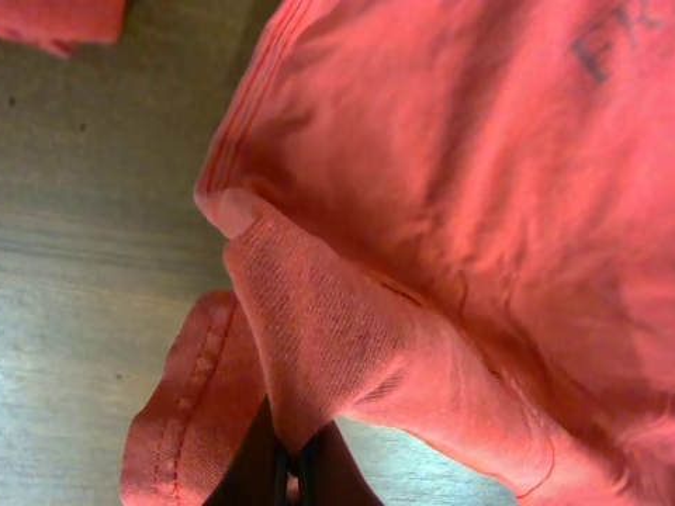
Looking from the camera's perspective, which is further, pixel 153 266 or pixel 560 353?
pixel 560 353

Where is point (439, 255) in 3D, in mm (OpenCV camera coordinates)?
(50, 1, 234)

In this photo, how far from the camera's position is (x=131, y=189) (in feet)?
0.665

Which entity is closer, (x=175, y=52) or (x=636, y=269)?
(x=175, y=52)

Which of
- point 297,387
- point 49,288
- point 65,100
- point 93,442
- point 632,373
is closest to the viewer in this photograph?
point 297,387

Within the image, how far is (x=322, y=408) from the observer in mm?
85

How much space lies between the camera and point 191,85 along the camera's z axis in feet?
0.631

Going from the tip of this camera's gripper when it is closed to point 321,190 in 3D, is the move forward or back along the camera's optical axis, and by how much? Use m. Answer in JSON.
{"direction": "forward", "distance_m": 0.119}

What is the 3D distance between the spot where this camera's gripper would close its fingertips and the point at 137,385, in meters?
0.176

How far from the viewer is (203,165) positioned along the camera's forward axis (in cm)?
20.3

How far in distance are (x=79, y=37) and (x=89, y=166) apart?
6.9 cm

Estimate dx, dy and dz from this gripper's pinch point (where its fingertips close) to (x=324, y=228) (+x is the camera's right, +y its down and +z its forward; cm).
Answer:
(0.3, -4.6, 12.3)

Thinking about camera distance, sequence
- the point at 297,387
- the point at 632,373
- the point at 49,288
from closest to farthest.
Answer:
the point at 297,387
the point at 49,288
the point at 632,373

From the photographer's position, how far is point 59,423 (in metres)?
0.237

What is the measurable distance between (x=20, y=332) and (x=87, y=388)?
4.5 cm

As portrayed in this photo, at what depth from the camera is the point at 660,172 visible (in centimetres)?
24.0

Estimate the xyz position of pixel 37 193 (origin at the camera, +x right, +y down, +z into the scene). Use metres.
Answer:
(-0.137, -0.027, 0.196)

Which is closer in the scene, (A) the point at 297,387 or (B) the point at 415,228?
(A) the point at 297,387

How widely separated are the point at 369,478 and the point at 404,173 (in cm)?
18.6

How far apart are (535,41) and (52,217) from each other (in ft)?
0.754

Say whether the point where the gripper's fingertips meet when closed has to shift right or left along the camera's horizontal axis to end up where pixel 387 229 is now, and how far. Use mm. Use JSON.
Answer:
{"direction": "right", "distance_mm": 33}

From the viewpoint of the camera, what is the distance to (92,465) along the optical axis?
248mm

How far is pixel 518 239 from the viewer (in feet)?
0.785

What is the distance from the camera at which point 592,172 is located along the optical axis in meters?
0.234

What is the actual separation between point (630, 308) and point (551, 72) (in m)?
0.139

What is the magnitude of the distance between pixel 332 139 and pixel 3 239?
16.1 centimetres

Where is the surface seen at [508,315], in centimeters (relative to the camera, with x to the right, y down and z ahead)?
(9.1, 3.3, 25.2)
